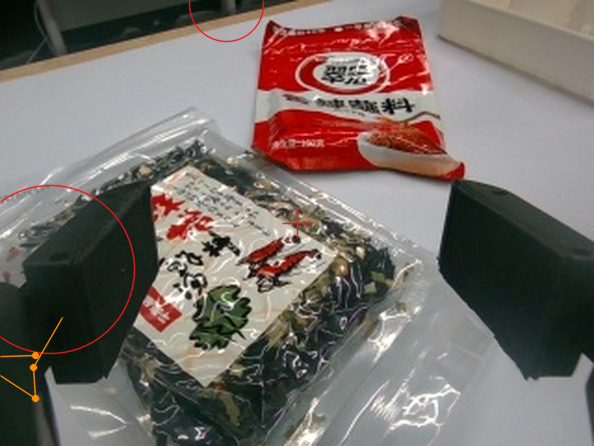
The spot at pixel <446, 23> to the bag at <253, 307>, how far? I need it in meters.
0.41 m

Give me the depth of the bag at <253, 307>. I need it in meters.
0.19 m

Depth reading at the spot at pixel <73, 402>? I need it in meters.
0.16 m

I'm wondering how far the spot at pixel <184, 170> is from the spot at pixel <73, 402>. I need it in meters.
0.15 m

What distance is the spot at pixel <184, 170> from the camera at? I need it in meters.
0.26 m

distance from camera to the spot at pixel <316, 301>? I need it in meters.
0.20 m

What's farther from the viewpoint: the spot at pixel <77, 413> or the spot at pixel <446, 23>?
the spot at pixel <446, 23>

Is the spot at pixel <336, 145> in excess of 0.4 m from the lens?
no

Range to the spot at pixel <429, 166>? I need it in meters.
0.28 m

